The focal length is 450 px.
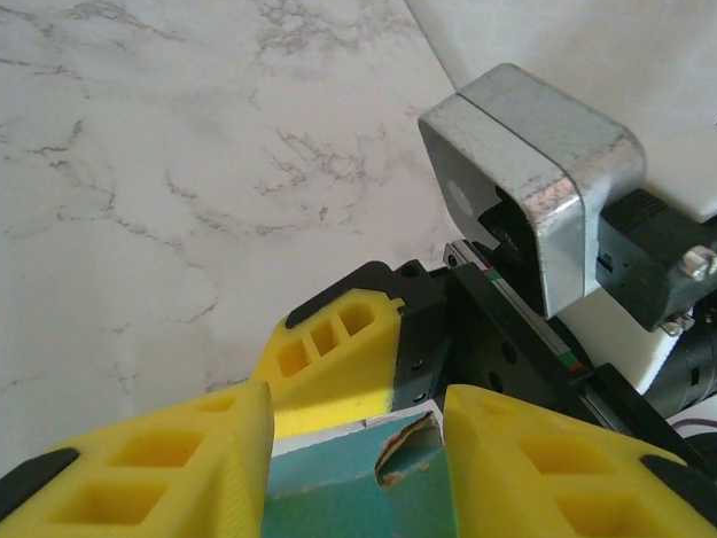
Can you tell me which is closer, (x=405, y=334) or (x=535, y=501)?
(x=535, y=501)

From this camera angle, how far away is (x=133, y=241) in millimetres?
196

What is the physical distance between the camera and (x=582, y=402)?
0.372 feet

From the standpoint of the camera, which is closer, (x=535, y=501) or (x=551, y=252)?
(x=535, y=501)

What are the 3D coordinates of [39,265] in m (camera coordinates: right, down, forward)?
(-0.119, -0.001, 0.165)

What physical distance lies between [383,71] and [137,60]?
0.292m

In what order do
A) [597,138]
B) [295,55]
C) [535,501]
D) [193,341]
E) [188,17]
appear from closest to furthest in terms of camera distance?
[535,501]
[597,138]
[193,341]
[188,17]
[295,55]

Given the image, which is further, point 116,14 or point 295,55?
point 295,55

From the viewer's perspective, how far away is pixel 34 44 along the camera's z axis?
196mm

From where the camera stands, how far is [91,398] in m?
0.161

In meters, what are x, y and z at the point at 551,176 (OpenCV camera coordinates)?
(0.035, -0.017, 0.082)

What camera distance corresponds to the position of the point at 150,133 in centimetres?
22.4

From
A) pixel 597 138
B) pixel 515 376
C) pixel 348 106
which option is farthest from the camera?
pixel 348 106

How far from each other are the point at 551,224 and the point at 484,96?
0.116 feet

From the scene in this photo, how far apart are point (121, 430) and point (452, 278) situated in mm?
101

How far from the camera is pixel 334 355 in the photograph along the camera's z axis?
0.436 feet

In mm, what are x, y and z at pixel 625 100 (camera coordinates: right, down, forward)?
(351, -222, 587)

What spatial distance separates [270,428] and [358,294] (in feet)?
0.194

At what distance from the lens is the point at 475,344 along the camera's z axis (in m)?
0.140

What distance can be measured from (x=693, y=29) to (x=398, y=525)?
26.80 inches

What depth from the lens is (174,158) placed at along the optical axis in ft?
0.753

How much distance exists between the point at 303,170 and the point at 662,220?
25.0 cm

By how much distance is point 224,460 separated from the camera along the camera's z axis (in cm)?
6.5
